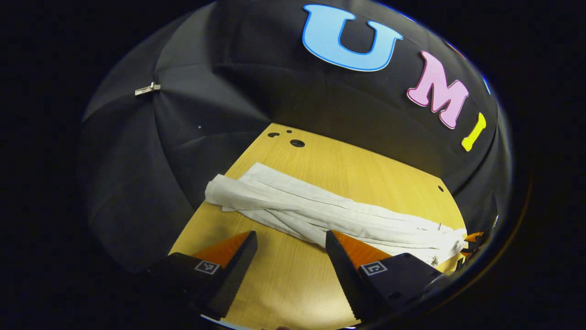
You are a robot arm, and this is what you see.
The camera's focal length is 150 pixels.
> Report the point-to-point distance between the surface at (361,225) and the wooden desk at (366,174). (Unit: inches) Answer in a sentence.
The 3D distance between the surface at (361,225) and the wooden desk at (366,174) comes to 10.4 in.
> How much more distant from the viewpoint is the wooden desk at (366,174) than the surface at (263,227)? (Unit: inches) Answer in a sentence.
How much farther the wooden desk at (366,174) is than the surface at (263,227) from the camera: 9.3 in.
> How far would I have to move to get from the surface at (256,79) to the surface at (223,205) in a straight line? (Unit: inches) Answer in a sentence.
The estimated distance from the surface at (223,205) to the surface at (256,79) is 21.0 in.
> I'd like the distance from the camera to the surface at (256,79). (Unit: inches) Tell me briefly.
The depth of the surface at (256,79) is 18.9 in.
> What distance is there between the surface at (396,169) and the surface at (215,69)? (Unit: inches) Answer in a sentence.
Measured in 3D, the distance from the surface at (396,169) to the surface at (215,69) is 38.3 in.
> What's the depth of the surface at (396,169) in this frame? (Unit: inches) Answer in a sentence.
The surface at (396,169) appears at a camera distance of 22.6 in.
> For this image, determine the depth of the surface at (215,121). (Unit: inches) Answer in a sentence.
The surface at (215,121) appears at a camera distance of 21.2 in.
